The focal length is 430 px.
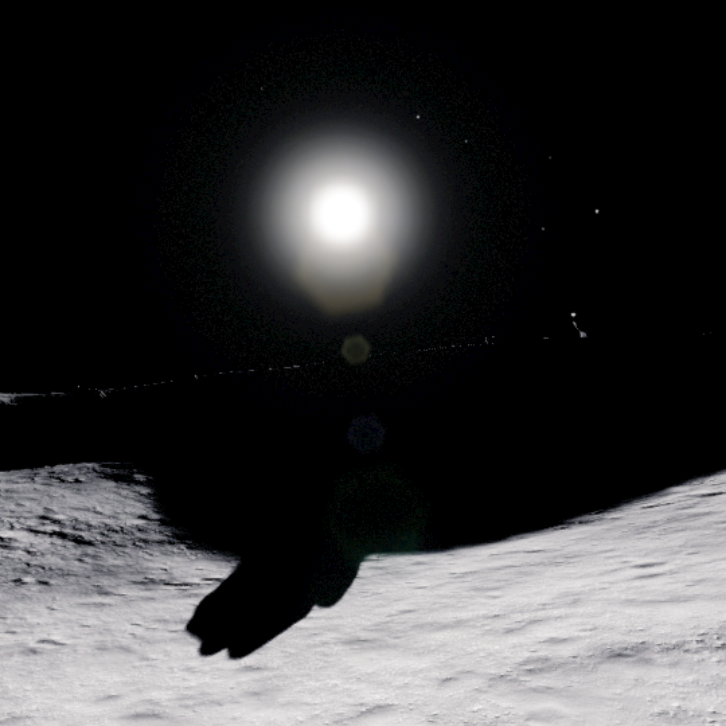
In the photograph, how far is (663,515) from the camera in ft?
51.0

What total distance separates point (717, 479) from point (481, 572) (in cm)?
1347

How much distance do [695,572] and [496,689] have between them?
6.77 m

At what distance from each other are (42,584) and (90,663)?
7.71 m

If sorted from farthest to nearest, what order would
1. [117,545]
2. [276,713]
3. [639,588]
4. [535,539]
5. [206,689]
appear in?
[117,545]
[535,539]
[639,588]
[206,689]
[276,713]

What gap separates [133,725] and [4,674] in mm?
4278

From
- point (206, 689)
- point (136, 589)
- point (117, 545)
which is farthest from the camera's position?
point (117, 545)

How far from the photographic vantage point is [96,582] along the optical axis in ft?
48.0

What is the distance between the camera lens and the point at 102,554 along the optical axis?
57.9 ft

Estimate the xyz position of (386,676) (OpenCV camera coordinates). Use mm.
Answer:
(402, 5381, 7020)

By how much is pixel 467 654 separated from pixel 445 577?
5.67m

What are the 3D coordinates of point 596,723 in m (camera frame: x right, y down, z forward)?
(2.75, 4.28, 4.84)

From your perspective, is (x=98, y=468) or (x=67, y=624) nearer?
(x=67, y=624)

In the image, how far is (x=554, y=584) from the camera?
10.8 meters

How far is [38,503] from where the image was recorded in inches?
963

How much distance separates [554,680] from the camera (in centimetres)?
607

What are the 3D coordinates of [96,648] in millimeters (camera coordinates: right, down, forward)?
(-6080, 6559, 9395)

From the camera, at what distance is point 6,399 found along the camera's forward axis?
77.4 m

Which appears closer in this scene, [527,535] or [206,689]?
[206,689]

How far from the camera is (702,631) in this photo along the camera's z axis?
679cm

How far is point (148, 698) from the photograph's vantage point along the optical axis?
7.02 m

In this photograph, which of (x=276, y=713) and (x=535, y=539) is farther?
(x=535, y=539)

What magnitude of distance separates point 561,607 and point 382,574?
21.5 feet
